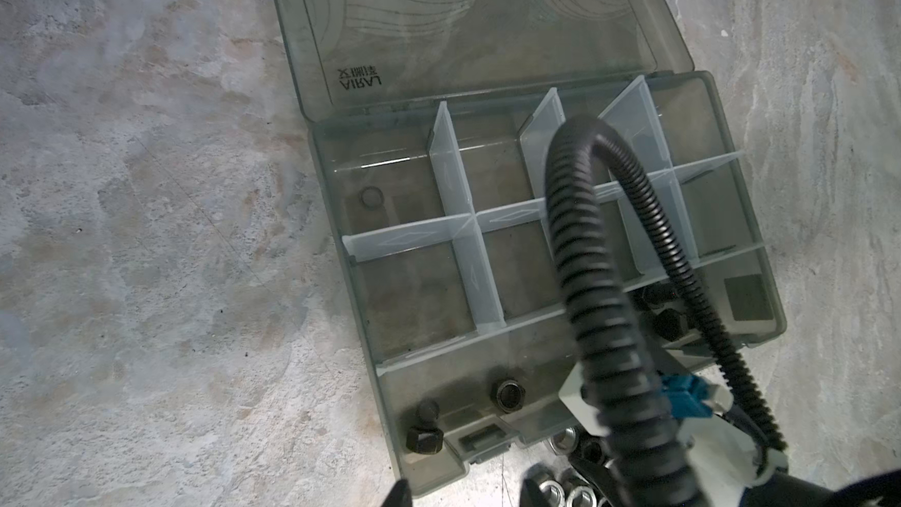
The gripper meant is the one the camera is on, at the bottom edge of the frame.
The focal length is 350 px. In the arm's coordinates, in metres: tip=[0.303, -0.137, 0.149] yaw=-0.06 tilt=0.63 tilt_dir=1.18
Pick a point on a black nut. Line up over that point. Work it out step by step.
Black nut: at (426, 440)
Where the gripper would land: (412, 409)
Error right in the image ≈ 0.007 m
Error up in the image ≈ -0.014 m
Image right, in the arm's axes = (cos(yaw), sin(yaw)) = (cos(-0.06), sin(-0.06)) = (0.998, -0.060)
Image up, in the arm's axes = (-sin(yaw), cos(yaw)) = (0.060, 0.998)
Move = error right × image right + error up × image up = 0.007 × (0.998, -0.060) + (-0.014) × (0.060, 0.998) = (0.006, -0.014) m
Goal = tip + move = (0.303, -0.137) + (0.006, -0.014) = (0.309, -0.151) m
Length of the move = √(0.006² + (-0.014)²) = 0.015 m
Lined up before moving (within 0.02 m)? 0.015 < 0.02, so yes
